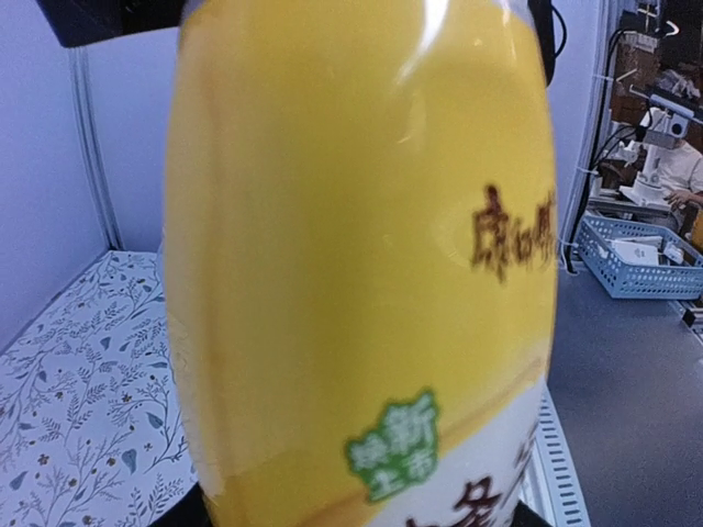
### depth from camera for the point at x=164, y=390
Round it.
42 centimetres

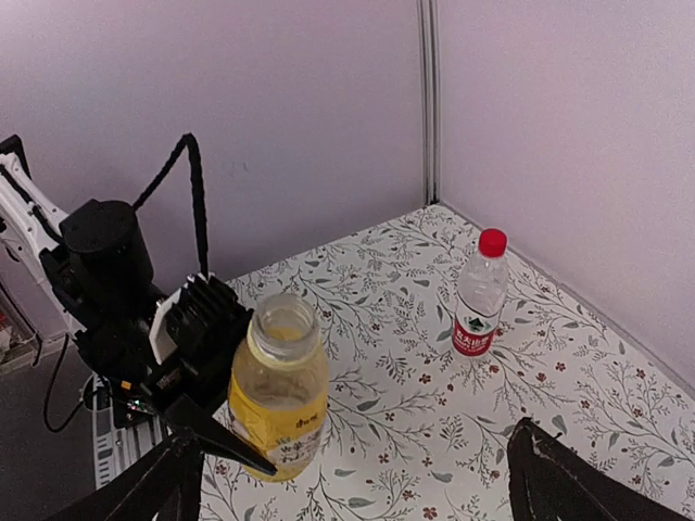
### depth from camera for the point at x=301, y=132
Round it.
71 centimetres

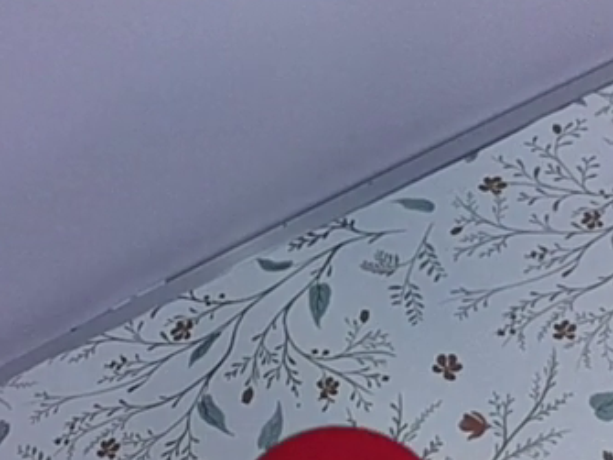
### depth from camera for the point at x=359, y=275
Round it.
41 centimetres

